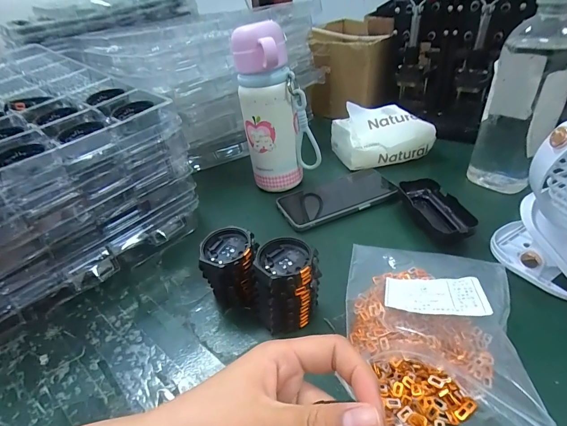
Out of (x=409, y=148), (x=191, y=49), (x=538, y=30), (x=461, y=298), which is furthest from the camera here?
(x=409, y=148)

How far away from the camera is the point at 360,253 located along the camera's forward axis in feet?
1.211

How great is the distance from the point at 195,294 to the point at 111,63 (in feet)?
1.381

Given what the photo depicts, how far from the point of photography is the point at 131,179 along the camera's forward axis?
1.189ft

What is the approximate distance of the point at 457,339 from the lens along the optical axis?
282 millimetres

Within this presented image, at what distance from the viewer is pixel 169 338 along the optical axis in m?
0.313

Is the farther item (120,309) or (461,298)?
(120,309)

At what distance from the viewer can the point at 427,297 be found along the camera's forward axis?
0.293 meters

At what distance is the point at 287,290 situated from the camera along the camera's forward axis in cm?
27.4

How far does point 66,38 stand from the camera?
2.484 feet

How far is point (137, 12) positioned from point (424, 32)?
759 mm

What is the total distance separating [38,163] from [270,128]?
0.837 ft

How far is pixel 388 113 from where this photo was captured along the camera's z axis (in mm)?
542

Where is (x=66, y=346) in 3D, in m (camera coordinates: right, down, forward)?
(-0.204, 0.125, 0.316)

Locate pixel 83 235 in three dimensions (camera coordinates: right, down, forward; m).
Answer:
(-0.209, 0.024, 0.351)

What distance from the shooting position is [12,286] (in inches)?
12.56

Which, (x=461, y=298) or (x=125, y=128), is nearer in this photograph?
(x=461, y=298)

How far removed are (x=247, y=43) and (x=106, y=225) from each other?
0.854 ft

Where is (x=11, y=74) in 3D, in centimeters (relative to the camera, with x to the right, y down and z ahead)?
(-43.6, -22.3, 54.1)

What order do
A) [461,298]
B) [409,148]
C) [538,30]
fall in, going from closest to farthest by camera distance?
1. [461,298]
2. [538,30]
3. [409,148]

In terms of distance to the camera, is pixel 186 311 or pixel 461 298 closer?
pixel 461 298

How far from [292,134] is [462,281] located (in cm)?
27.4

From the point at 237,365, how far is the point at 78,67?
511mm
